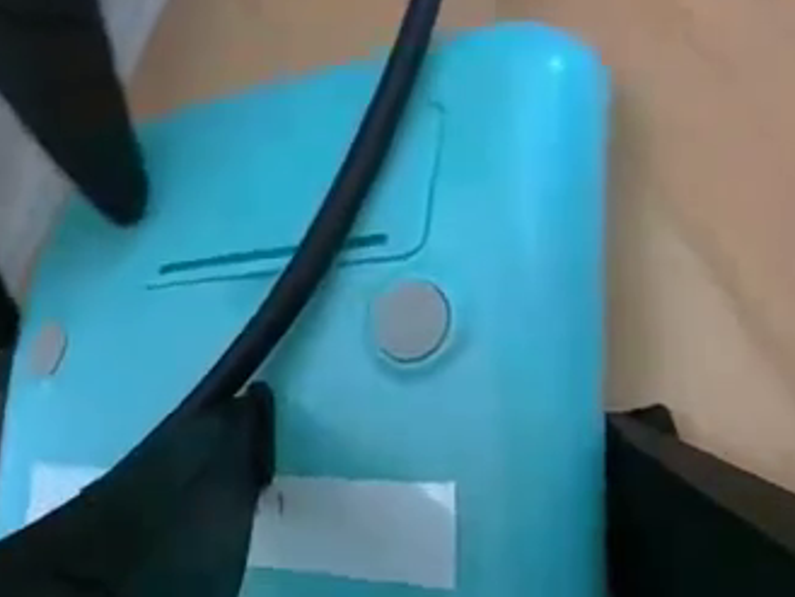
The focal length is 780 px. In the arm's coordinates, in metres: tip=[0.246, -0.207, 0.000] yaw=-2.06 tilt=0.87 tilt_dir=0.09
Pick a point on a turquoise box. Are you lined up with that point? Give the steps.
Turquoise box: pixel (380, 429)
Spot straight below the gripper: (409, 451)
Offset right in the image ~ 0.004 m
Offset up in the image ~ 0.000 m
Image right, in the arm's axes = (cos(yaw), sin(yaw)) = (cos(-2.06), sin(-2.06)) = (-0.470, -0.883)
Image up, in the arm's axes = (-sin(yaw), cos(yaw)) = (0.883, -0.470)
Move = offset right * image right + offset up * image up = 0.004 * (-0.470, -0.883) + 0.000 * (0.883, -0.470) = (-0.002, -0.004) m
Goal = tip + move = (0.246, -0.207) + (-0.002, -0.004) = (0.244, -0.211) m
Length of the move = sqrt((-0.002)**2 + (-0.004)**2) = 0.004 m
Lined up (within 0.02 m)? 0.004 < 0.02, so yes
